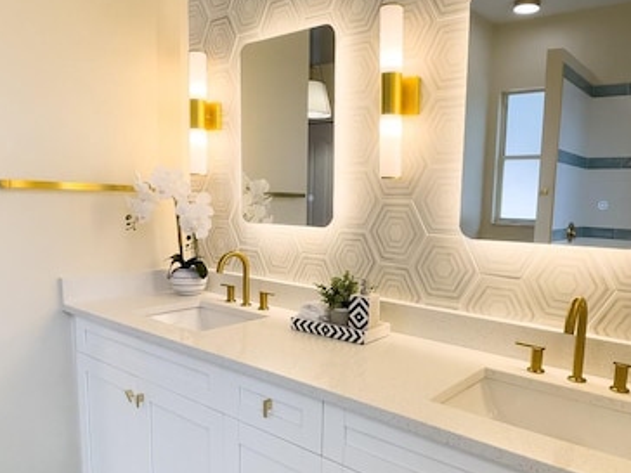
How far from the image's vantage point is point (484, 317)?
158 centimetres

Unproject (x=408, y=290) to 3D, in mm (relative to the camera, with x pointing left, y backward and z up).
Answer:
(-312, -1793, -182)

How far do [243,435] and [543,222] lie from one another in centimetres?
102

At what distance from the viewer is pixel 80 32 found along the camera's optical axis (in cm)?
221

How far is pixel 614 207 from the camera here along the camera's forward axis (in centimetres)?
136

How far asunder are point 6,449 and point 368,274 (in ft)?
4.84

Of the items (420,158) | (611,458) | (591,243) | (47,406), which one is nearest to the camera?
(611,458)

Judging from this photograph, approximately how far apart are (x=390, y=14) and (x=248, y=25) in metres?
0.79

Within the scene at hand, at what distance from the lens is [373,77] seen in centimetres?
190

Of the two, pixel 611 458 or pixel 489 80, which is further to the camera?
pixel 489 80

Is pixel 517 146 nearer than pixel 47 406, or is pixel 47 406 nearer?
pixel 517 146

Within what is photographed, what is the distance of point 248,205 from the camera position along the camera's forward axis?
2366 mm

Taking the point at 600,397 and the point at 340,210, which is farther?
the point at 340,210

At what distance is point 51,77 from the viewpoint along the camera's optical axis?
7.01 feet

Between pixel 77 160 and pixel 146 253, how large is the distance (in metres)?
0.46

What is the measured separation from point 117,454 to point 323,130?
1.41 m

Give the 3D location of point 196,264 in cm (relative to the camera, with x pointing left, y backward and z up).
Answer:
(50, -240, -13)

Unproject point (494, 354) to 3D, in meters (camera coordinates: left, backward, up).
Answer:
(-0.53, -1.54, -0.35)

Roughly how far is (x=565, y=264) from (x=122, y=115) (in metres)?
1.78

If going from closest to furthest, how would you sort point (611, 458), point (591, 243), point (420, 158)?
point (611, 458) < point (591, 243) < point (420, 158)

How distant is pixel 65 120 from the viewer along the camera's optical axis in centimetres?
217

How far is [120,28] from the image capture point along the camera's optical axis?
7.66ft

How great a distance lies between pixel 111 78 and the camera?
7.57 feet
